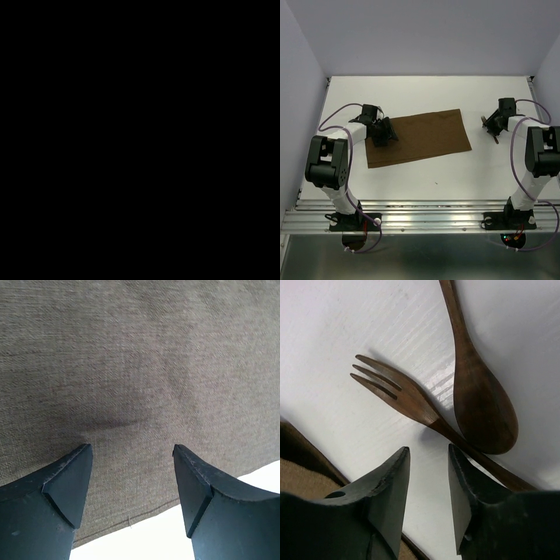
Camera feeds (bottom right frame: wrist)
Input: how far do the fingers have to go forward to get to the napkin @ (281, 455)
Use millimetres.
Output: 31 millimetres.
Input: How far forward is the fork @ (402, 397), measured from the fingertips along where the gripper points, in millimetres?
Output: 24 millimetres.
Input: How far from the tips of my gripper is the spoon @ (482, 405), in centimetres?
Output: 4.9 centimetres.
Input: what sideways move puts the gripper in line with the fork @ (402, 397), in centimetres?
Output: Left by 1.6 centimetres.
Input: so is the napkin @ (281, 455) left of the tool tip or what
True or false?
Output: True.
